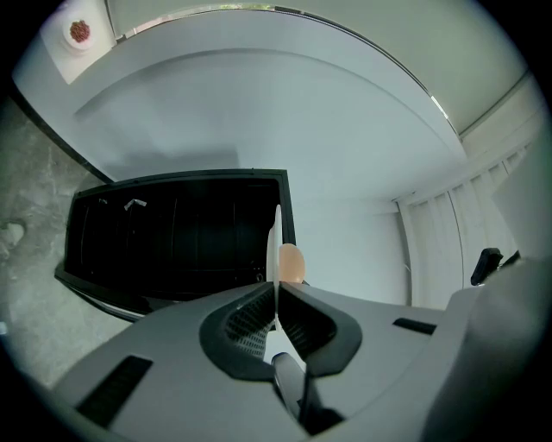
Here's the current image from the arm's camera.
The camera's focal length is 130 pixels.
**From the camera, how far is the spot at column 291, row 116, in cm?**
37.5

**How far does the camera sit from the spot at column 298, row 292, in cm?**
8.2

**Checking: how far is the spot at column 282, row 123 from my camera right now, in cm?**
40.3

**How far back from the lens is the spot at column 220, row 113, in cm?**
34.2

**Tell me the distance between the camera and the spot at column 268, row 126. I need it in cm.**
41.1

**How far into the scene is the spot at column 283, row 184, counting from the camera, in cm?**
39.9

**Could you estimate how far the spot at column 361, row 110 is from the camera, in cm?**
32.4

